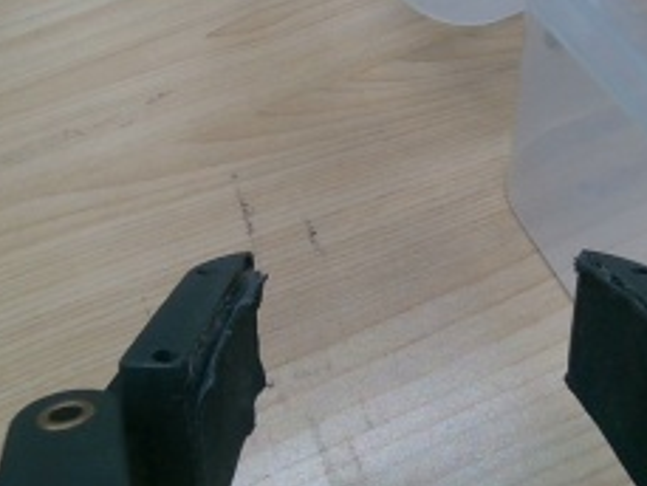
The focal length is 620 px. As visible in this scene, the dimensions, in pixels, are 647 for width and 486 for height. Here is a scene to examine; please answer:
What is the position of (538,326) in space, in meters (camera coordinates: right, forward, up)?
(0.069, 0.191, -0.027)

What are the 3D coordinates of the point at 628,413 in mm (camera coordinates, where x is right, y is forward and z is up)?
(44, 85, -24)

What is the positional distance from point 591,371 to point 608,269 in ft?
0.055

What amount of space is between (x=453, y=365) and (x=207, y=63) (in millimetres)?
170

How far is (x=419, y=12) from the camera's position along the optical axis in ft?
0.873

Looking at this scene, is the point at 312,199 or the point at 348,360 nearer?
the point at 348,360

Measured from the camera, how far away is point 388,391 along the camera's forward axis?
18.9 centimetres

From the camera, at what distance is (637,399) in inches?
3.24

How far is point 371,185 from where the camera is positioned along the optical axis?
228 mm

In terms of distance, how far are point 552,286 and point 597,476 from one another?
0.196 ft

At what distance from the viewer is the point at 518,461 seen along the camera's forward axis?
0.566ft

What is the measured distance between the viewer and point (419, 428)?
0.598 feet

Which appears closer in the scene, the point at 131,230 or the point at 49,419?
the point at 49,419

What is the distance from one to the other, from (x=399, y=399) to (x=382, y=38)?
0.512 feet

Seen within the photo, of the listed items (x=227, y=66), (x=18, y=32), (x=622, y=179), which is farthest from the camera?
(x=18, y=32)

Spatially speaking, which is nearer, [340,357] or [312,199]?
[340,357]

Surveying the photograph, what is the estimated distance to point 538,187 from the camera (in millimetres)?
191

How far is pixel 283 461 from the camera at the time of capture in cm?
18.4

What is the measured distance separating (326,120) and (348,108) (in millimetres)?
10

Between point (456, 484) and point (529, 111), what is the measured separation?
11.0cm

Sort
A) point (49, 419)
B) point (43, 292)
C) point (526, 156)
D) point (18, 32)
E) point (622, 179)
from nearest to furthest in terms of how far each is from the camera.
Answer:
point (49, 419), point (622, 179), point (526, 156), point (43, 292), point (18, 32)

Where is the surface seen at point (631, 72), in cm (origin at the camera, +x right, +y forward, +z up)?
(5.9, 11.5, 3.3)

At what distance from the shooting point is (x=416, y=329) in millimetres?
198
